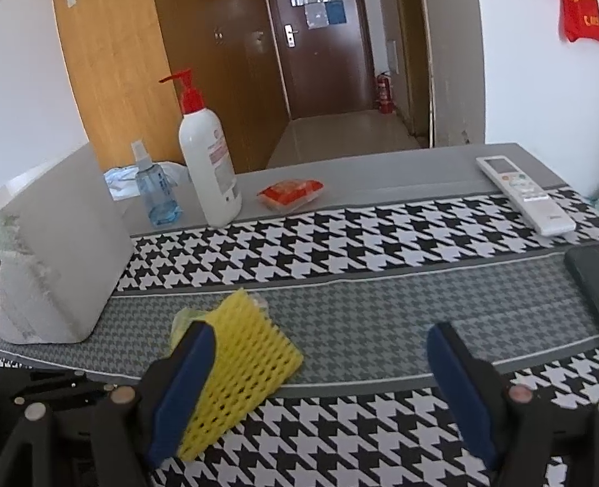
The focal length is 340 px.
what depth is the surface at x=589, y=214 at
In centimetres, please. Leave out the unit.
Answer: 29.0
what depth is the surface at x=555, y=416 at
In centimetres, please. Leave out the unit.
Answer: 5.9
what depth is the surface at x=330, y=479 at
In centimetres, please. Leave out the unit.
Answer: 16.0
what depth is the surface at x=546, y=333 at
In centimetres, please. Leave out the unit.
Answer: 19.8
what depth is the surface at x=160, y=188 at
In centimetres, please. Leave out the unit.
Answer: 44.6
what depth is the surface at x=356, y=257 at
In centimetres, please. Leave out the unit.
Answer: 32.4
